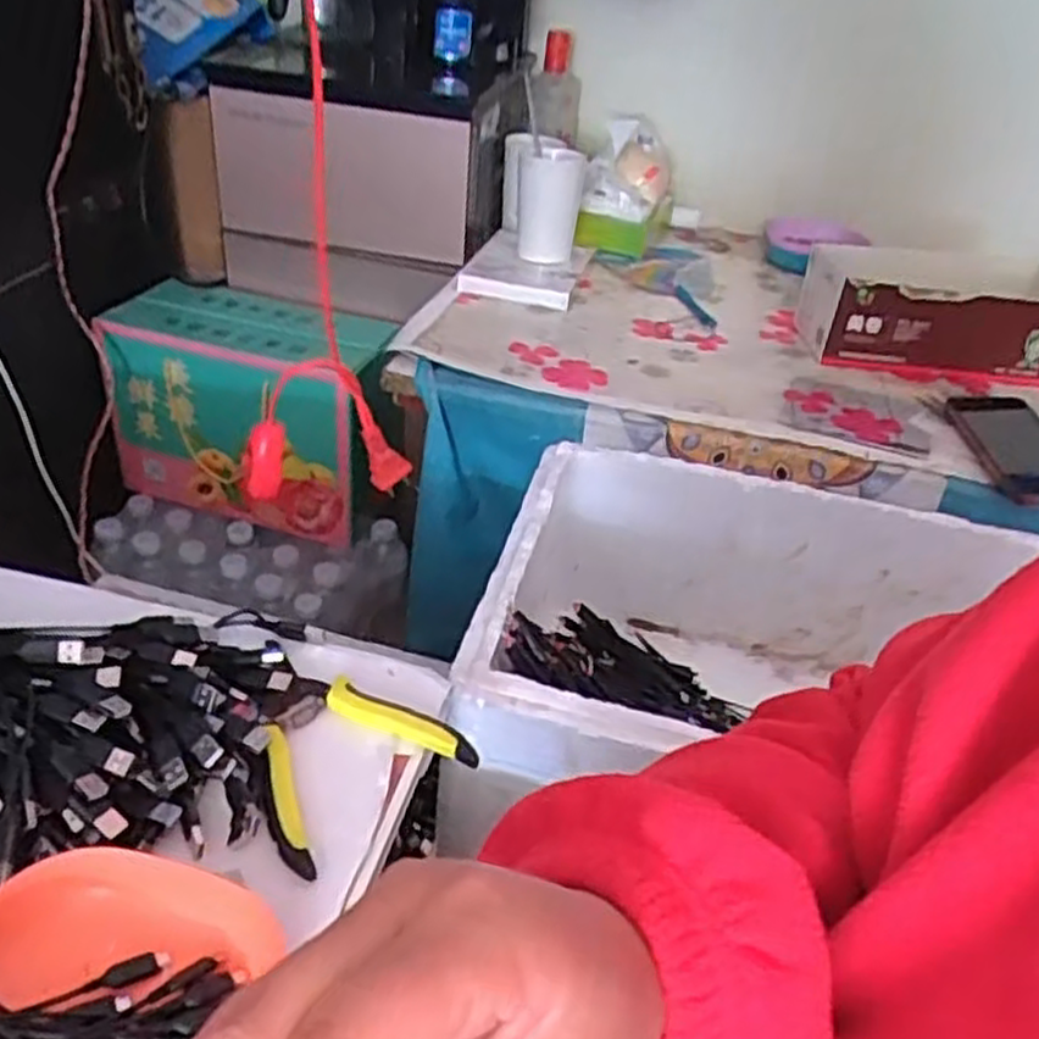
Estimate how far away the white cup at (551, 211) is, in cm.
109.6
